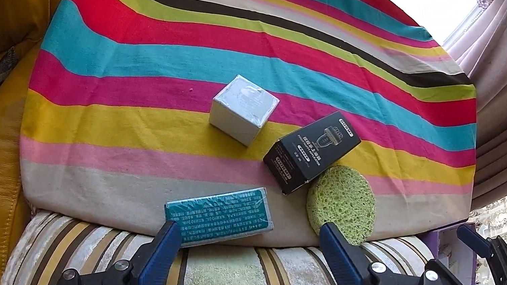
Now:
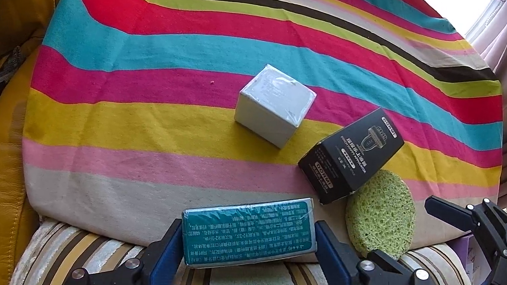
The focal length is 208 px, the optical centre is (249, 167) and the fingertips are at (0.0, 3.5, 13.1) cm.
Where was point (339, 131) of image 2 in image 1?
[296, 130]
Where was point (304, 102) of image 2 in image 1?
[268, 107]
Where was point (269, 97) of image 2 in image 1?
[237, 103]
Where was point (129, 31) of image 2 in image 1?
[118, 40]
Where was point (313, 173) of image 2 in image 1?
[275, 167]
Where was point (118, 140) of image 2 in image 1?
[109, 139]
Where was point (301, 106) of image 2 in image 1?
[265, 110]
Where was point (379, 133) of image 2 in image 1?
[335, 132]
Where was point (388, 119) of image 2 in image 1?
[345, 120]
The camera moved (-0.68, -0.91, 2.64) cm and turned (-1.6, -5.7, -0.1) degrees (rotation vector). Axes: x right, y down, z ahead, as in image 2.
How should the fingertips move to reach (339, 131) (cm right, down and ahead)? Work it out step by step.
Same point in image 1: (296, 130)
Lens distortion: too large to triangulate
Depth by eye ≈ 12.6 cm
Right of the camera ≈ 5.9 cm
Down from the camera ≈ -2.4 cm
Offset = (right, down, depth) - fingertips = (5.9, -2.4, 12.6) - (0.0, 3.5, 13.1) = (5.9, -5.9, -0.5) cm
Is that point where the fingertips would close? no
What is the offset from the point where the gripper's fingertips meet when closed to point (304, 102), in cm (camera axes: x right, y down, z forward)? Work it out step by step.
Same point in image 1: (268, 107)
Lens distortion: too large to triangulate
Depth by eye ≈ 13.7 cm
Right of the camera ≈ 3.9 cm
Down from the camera ≈ -4.5 cm
Offset = (right, down, depth) - fingertips = (3.9, -4.5, 13.7) - (0.0, 3.5, 13.1) = (3.9, -8.0, 0.6) cm
Is that point where the fingertips would close? no
